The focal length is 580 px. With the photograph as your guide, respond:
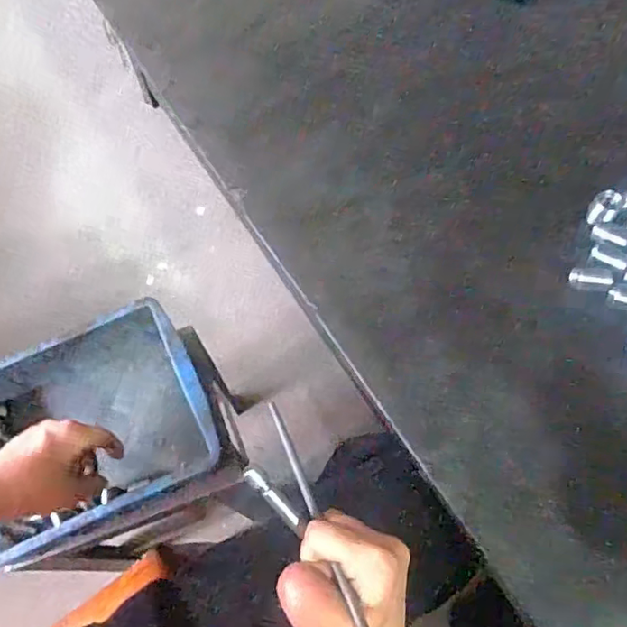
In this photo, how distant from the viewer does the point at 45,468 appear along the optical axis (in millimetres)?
438

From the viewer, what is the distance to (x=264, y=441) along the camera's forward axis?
977 millimetres

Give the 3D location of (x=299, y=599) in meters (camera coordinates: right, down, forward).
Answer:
(-0.008, 0.165, 0.325)

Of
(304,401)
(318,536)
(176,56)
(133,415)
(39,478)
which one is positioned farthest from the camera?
(304,401)

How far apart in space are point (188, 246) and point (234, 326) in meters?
0.190

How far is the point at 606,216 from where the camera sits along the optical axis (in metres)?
0.419

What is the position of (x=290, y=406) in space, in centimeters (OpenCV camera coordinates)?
(-4.2, 16.3, 99.8)

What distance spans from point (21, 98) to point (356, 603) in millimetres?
1380

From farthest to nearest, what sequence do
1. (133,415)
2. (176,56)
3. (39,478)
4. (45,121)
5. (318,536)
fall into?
(45,121) → (133,415) → (176,56) → (39,478) → (318,536)

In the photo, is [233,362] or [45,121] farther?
[45,121]

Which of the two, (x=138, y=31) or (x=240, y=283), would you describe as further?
(x=240, y=283)

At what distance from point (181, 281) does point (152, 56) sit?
60.7cm

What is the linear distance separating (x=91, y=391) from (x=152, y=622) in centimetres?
25.9

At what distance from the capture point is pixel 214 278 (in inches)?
41.90

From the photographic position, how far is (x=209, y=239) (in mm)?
1081

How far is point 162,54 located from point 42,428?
0.336 metres

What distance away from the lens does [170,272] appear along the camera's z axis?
3.577 ft

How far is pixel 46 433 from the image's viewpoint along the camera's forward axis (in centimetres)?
45.7

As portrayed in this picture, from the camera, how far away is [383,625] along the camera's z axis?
1.032 ft

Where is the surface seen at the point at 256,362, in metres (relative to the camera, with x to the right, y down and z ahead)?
(-0.101, 0.086, 1.008)

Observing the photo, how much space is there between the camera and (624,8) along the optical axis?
1.676ft

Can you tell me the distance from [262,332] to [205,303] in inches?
5.12

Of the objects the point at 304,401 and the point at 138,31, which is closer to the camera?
the point at 138,31
